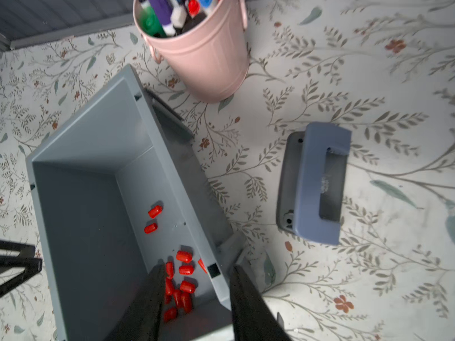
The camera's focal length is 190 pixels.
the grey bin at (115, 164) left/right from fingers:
12 centimeters to the left
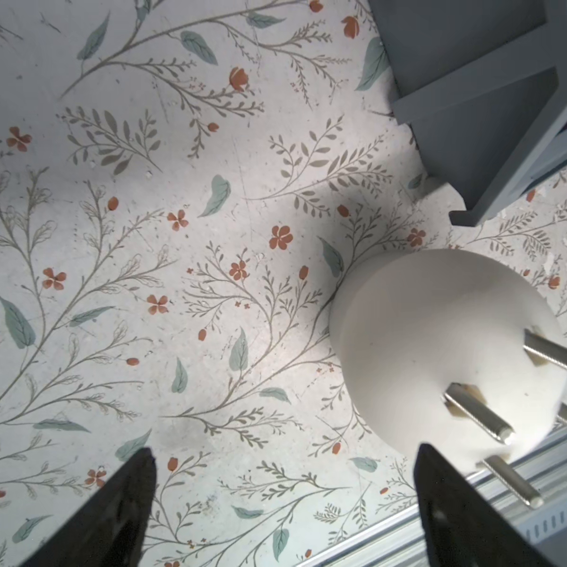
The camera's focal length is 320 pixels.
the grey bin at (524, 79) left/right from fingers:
10 centimeters to the right
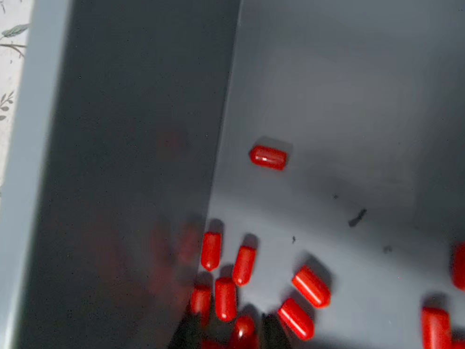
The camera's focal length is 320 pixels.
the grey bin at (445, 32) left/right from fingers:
10 centimeters to the right
